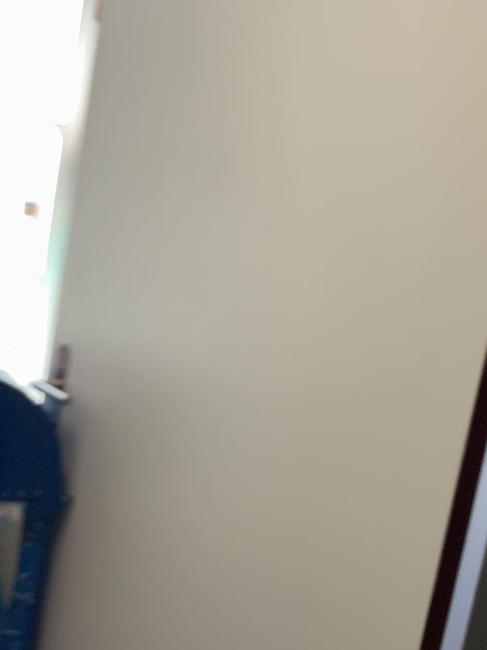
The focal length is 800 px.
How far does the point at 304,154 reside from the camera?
1091 millimetres

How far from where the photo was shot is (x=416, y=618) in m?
0.92

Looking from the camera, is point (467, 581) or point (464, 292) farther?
point (467, 581)

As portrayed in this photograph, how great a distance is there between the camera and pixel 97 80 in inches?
58.6

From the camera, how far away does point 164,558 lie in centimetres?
127

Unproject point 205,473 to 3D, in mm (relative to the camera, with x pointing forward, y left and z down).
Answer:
(1206, 58, 224)

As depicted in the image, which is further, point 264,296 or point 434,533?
point 264,296

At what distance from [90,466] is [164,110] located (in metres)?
0.64

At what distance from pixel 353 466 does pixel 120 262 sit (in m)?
0.61

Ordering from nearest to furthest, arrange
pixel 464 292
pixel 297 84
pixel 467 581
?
pixel 464 292
pixel 467 581
pixel 297 84

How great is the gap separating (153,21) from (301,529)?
870 millimetres

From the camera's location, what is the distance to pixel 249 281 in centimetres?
116

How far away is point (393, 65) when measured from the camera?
0.99 meters

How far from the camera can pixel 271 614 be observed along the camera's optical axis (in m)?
1.09

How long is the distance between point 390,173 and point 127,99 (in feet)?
2.01

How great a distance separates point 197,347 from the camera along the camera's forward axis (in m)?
1.23

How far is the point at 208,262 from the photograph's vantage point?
123 centimetres

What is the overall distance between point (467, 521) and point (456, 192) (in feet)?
1.28

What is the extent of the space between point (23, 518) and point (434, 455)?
84 centimetres

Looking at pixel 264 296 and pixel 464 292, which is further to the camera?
pixel 264 296

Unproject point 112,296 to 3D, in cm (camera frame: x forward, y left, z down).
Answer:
(141, 23, -5)

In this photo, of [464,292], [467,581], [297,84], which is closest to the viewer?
[464,292]

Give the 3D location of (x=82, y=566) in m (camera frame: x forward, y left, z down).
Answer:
(1.45, 0.29, 0.44)
